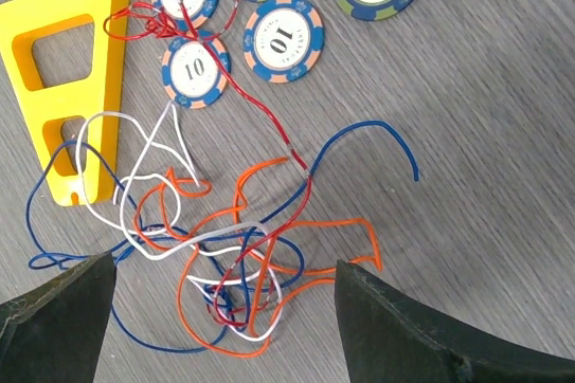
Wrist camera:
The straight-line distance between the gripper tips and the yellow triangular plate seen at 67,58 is 19.6 cm.
